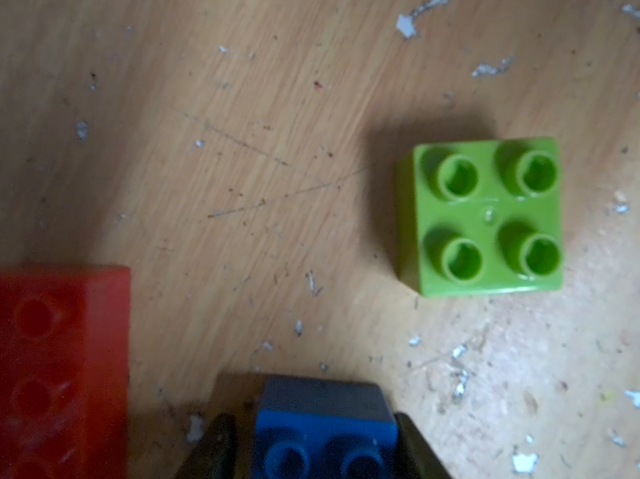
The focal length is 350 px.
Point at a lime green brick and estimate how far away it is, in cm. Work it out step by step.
Location: (477, 192)
Opposite edges: (475, 142), (483, 293)
Size in the image = √((483 − 475)² + (293 − 142)²) = 151 px
True size ≈ 3.1 cm
Depth = focal length × true size ÷ size in the image = 350 × 3.1 ÷ 151 = 7.2 cm
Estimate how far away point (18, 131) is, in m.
0.093
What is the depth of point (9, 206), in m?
0.093
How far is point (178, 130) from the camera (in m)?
0.093
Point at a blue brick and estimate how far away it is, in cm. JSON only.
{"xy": [326, 430], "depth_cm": 7.6}
